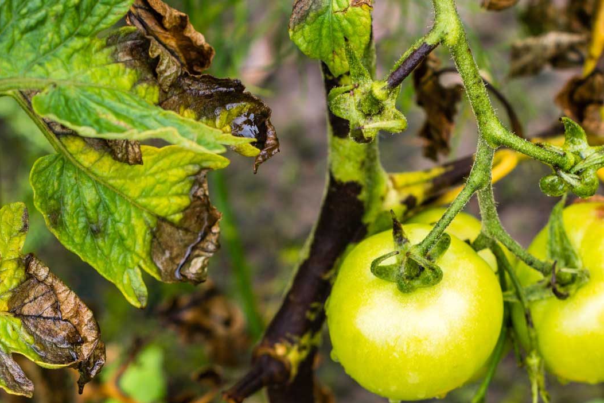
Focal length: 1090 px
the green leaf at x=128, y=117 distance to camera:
0.27 metres
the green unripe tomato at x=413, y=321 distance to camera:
0.31 metres
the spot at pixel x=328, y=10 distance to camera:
0.29 metres
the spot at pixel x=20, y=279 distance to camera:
0.31 metres
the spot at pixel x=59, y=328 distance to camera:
0.31 metres
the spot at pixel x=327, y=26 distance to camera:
0.29 metres
